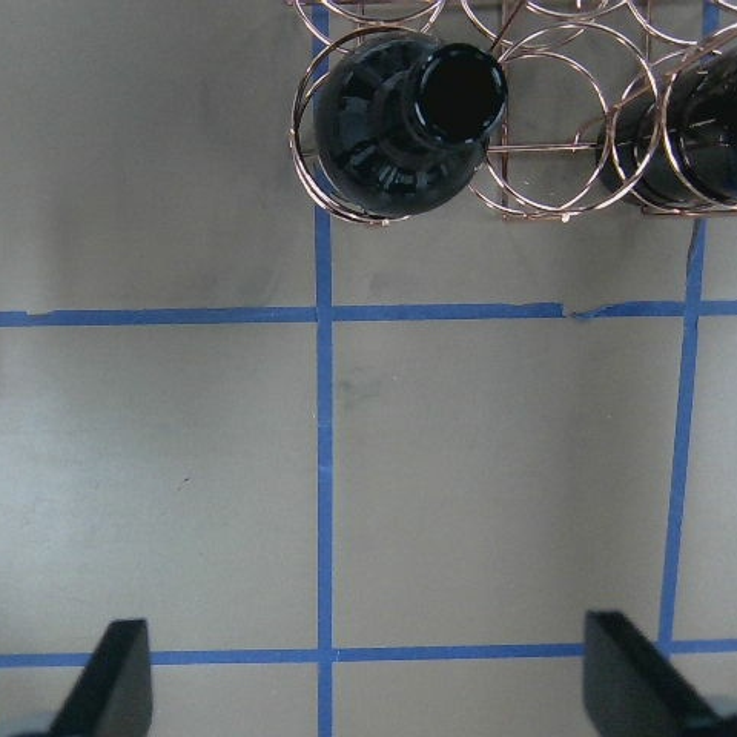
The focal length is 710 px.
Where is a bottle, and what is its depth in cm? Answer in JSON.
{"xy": [409, 106], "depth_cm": 20.0}
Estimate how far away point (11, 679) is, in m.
0.497
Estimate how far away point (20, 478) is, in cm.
47.3
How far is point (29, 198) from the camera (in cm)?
44.4
